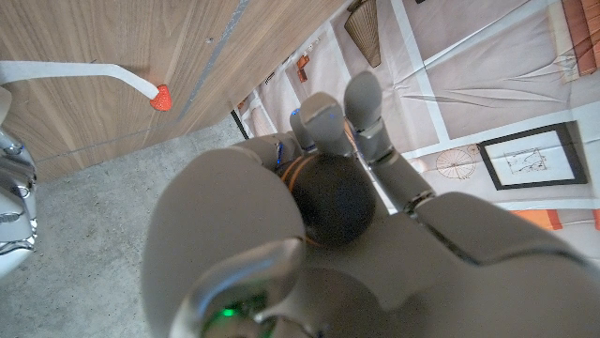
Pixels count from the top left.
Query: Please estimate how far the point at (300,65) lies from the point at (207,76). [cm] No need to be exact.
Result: 26 cm
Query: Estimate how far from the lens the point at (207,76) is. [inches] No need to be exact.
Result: 19 in
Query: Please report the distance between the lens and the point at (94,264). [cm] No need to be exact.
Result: 69 cm
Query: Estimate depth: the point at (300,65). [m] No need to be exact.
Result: 0.61 m
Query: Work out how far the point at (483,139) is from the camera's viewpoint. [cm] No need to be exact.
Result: 39 cm
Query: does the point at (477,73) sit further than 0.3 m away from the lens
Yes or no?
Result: yes
